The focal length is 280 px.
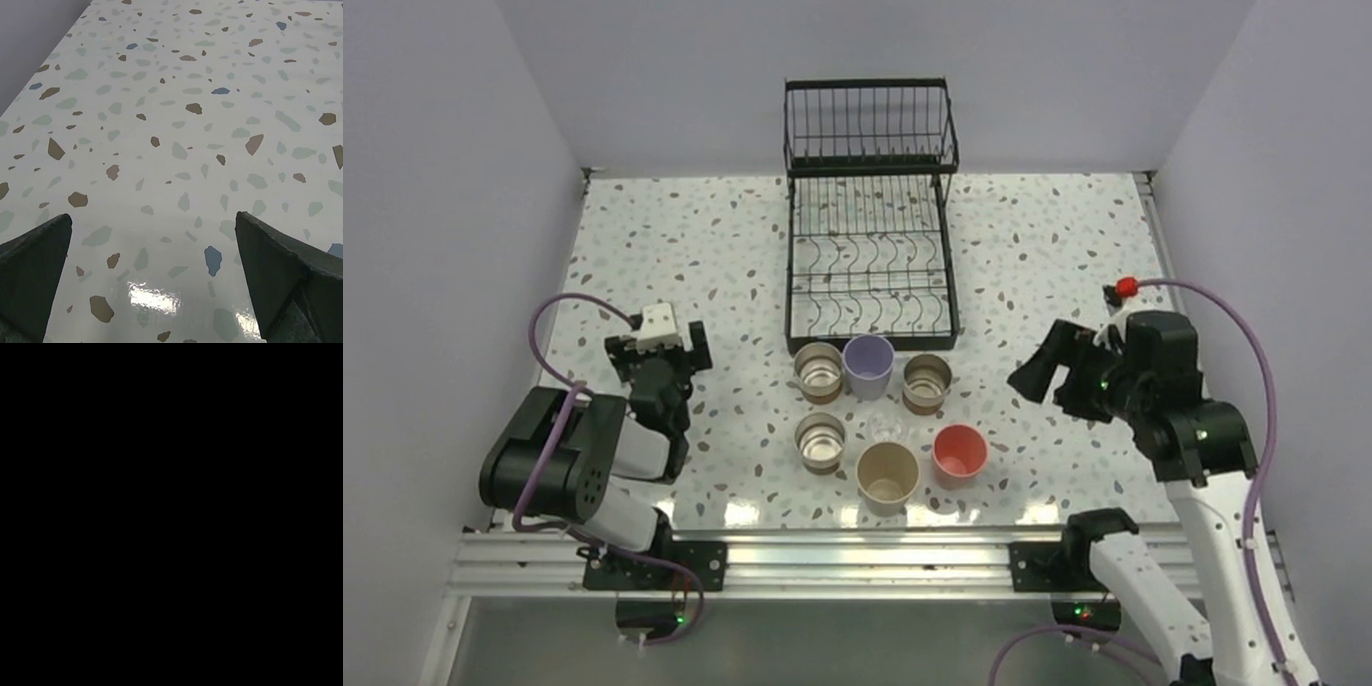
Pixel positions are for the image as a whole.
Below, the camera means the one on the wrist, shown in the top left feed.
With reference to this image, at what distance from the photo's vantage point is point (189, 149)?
261 mm

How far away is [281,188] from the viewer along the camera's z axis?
230mm

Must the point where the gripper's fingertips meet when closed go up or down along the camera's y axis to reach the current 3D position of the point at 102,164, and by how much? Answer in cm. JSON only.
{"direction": "up", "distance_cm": 3.2}

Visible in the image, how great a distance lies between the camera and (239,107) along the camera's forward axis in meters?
0.29

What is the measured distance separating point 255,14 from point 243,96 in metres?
0.17

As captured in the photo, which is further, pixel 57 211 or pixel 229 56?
pixel 229 56

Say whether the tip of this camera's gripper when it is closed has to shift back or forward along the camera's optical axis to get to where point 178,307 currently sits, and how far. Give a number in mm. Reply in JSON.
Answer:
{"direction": "forward", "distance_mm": 37}

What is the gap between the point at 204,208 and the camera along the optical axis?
0.739 feet

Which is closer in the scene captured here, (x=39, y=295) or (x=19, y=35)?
(x=39, y=295)

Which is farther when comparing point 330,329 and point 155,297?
point 155,297

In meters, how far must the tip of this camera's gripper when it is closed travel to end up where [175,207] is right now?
0.08

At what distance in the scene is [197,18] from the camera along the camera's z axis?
1.293 feet

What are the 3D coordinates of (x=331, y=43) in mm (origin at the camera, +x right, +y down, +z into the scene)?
(195, -156, 338)

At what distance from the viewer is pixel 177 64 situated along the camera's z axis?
0.34 m

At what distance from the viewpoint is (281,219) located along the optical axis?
21.5 cm

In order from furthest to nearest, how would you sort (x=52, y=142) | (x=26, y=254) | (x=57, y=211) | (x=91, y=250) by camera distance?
1. (x=52, y=142)
2. (x=57, y=211)
3. (x=91, y=250)
4. (x=26, y=254)

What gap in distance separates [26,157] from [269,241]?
250mm

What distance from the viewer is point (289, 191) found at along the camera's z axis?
0.23 m

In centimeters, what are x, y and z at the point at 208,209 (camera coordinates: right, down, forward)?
(3.0, 3.1, 22.5)

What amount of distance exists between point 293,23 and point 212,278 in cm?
34.8

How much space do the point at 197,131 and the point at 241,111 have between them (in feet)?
0.17

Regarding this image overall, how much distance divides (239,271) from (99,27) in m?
0.38

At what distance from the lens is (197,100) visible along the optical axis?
0.30 meters

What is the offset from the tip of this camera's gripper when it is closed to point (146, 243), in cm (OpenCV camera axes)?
(-1.0, 3.0, 6.4)

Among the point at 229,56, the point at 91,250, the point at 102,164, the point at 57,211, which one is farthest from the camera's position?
the point at 229,56

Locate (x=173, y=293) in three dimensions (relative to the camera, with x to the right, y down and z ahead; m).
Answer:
(0.001, 0.084, 0.190)
